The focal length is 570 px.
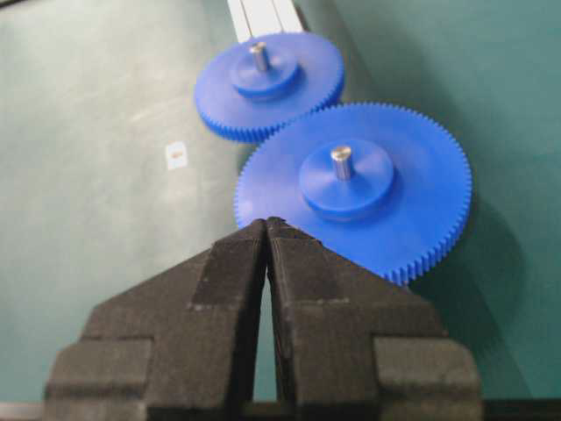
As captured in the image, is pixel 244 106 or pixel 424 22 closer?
pixel 244 106

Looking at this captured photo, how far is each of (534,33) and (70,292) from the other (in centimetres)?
42.8

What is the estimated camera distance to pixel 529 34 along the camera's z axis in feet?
1.566

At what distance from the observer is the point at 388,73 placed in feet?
1.598

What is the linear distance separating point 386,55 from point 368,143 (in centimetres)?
17.7

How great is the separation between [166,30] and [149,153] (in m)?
0.186

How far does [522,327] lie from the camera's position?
0.329m

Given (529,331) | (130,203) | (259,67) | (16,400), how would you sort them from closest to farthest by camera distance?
(529,331) → (16,400) → (259,67) → (130,203)

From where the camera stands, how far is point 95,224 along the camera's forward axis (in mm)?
460

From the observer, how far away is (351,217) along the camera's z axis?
1.107 ft

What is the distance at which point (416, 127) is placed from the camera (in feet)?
1.216

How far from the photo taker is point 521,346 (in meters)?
0.323

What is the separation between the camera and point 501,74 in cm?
45.6

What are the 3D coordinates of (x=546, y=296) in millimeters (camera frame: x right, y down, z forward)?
(160, 46, 337)

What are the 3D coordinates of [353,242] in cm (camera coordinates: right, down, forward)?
(4.5, 1.4, 33.1)

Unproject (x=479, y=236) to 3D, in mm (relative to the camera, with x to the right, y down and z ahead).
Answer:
(132, 11, 372)

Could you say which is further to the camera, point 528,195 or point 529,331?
point 528,195

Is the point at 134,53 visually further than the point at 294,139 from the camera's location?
Yes

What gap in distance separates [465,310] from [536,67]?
0.226 m

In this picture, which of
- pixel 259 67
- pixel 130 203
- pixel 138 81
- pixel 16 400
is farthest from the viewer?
pixel 138 81

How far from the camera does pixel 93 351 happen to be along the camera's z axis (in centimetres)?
7.6

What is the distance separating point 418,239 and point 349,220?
0.139 ft

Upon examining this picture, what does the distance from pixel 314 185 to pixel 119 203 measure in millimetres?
193
